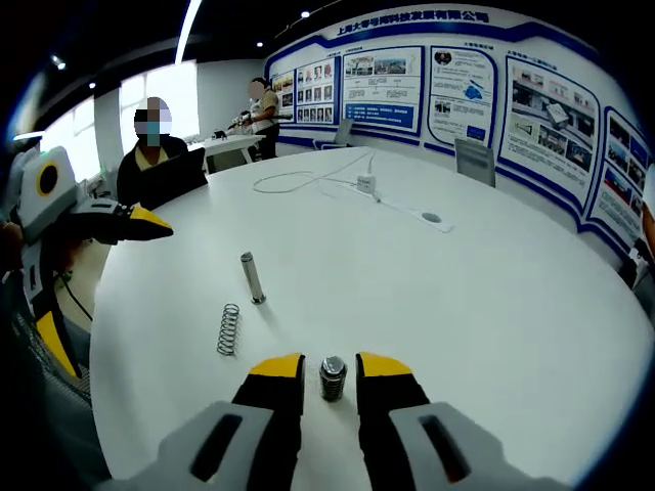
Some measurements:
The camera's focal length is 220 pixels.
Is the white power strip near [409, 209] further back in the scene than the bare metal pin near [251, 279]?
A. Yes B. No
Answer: A
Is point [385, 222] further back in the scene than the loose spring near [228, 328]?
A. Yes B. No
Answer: A
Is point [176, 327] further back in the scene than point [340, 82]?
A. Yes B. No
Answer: B
